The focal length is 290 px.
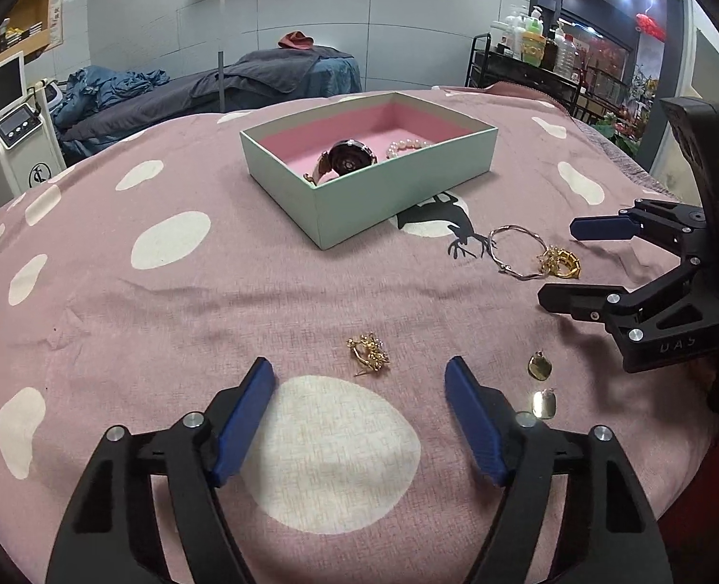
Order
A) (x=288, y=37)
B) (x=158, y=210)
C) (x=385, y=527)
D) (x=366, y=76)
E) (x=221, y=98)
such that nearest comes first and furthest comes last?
(x=385, y=527), (x=158, y=210), (x=221, y=98), (x=288, y=37), (x=366, y=76)

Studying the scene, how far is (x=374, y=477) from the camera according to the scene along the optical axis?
9.0cm

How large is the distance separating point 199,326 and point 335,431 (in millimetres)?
90

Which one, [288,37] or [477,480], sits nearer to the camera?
[477,480]

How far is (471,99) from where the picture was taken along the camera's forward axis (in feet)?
1.302

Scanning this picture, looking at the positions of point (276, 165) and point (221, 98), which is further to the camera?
point (221, 98)

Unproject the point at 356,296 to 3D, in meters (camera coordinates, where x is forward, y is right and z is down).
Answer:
(0.159, -0.001, 0.002)

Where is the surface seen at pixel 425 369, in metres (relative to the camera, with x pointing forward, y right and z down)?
(0.129, 0.030, 0.035)

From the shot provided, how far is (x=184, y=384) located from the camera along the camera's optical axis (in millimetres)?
113

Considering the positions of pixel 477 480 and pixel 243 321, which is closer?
pixel 477 480

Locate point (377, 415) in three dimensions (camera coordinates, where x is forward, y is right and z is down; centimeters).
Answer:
(11.1, 0.7, 5.0)

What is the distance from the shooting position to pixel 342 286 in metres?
0.163

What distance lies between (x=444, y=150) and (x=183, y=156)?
30.6cm

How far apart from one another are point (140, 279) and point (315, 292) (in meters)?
0.122

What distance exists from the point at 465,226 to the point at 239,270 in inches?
6.22

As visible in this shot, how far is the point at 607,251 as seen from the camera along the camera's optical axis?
0.175m

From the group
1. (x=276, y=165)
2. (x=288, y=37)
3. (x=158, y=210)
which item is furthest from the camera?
(x=288, y=37)

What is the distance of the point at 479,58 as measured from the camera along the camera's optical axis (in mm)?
724

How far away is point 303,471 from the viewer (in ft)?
0.296

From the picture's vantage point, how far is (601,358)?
0.121 metres

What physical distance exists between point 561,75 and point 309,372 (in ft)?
3.691

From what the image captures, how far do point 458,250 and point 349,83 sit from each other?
1.022m

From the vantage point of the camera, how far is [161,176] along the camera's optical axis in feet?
0.853
